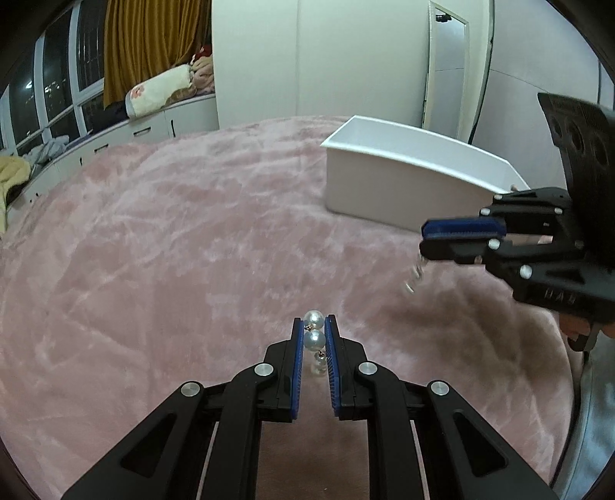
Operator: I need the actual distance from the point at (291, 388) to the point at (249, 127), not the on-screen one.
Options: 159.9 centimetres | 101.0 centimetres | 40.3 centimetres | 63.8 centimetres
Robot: 63.8 centimetres
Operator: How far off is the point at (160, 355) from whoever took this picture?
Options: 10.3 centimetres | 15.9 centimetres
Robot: 15.9 centimetres
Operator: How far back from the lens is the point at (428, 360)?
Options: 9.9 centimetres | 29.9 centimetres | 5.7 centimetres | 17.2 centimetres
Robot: 17.2 centimetres
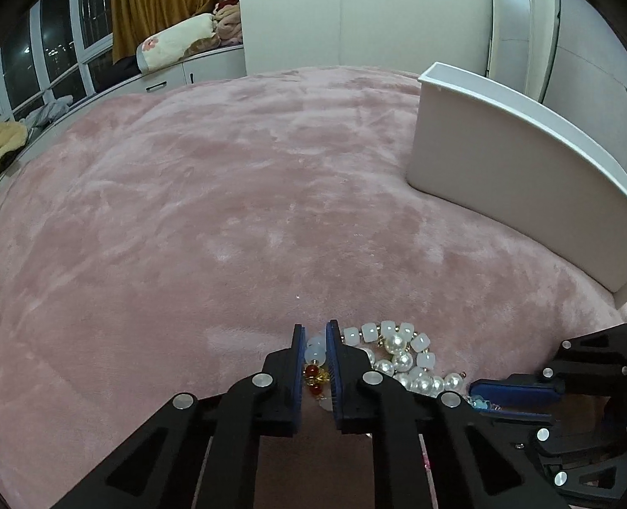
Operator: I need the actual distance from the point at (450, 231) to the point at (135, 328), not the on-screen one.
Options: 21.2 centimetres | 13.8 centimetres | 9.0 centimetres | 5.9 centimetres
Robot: 21.2 centimetres
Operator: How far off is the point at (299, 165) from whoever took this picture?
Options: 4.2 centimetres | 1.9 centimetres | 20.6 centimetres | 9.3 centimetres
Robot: 20.6 centimetres
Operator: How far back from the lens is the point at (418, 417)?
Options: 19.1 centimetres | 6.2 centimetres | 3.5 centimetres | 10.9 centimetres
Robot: 6.2 centimetres
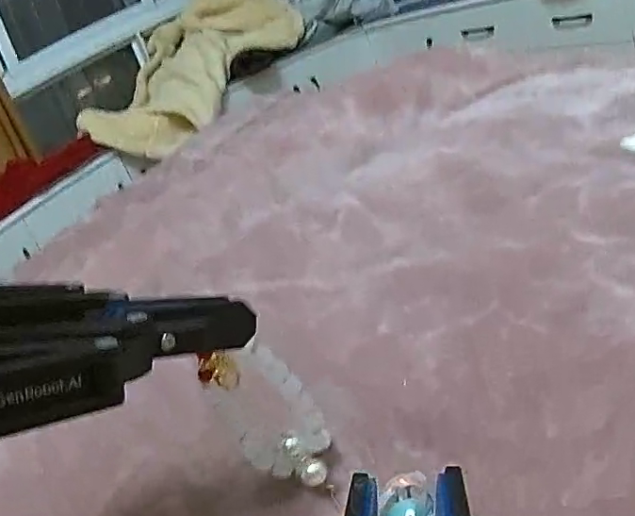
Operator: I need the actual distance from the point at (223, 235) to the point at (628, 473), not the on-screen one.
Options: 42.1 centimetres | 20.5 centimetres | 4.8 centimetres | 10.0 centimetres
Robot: 42.1 centimetres
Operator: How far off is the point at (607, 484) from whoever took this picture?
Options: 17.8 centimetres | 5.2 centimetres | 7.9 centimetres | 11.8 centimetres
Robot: 17.8 centimetres
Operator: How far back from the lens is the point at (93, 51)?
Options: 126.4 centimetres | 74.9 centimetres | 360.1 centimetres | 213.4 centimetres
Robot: 213.4 centimetres
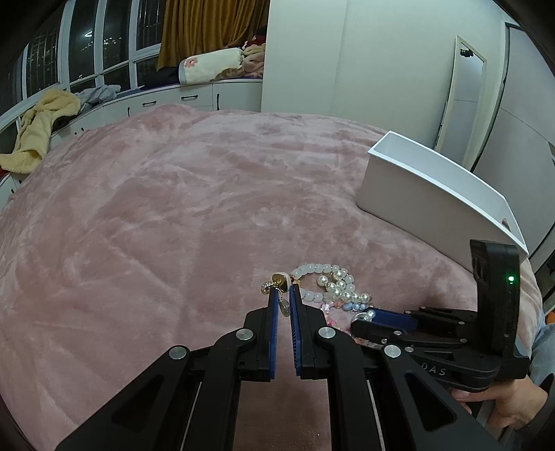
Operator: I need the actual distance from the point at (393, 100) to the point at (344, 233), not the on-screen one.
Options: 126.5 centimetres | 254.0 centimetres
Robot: 126.5 centimetres
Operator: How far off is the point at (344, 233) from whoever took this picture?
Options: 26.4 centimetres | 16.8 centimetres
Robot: 26.4 centimetres
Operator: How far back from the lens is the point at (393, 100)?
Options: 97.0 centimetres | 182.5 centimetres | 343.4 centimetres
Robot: 97.0 centimetres
